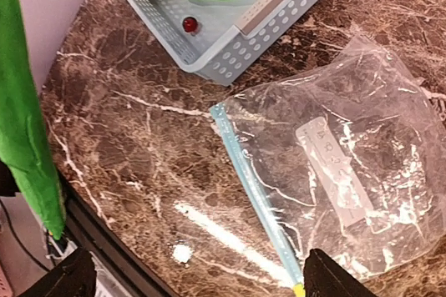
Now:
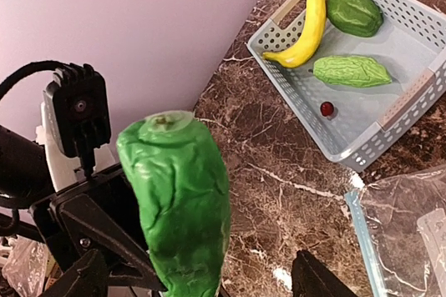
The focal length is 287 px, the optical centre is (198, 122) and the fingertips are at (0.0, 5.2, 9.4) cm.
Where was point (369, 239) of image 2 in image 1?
[241, 153]
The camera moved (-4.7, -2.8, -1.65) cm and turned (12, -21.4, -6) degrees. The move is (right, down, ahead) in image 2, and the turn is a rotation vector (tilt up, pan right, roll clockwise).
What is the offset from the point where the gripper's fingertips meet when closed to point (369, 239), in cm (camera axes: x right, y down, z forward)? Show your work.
In image 1: (241, 153)
Lens distortion: too large to triangulate
Depth by eye ≈ 24.2 cm
Right of the camera ≈ 17.6 cm
Down from the camera ≈ 12.0 cm
Offset = (right, down, depth) − fingertips = (17.6, 12.0, 24.2) − (0.0, 5.2, 9.4) = (17.6, 6.8, 14.8) cm
Between the fingers? no
